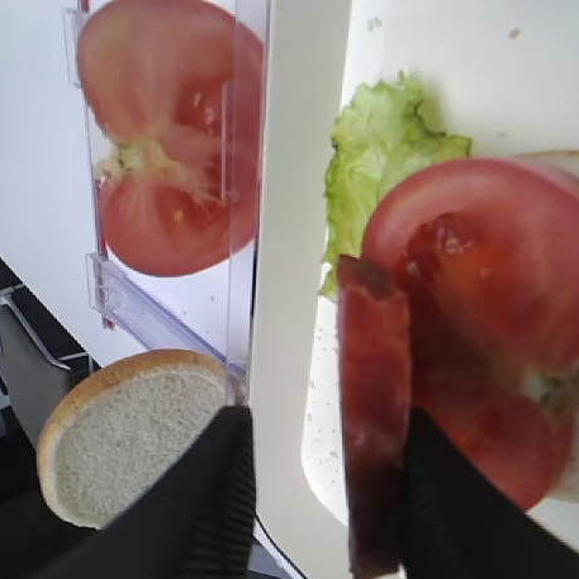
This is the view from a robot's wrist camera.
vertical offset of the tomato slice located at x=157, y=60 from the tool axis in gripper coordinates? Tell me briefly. Shift 6.8 cm up.
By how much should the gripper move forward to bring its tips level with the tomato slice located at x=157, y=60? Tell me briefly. 10.5 cm more.
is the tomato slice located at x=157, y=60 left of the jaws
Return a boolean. true
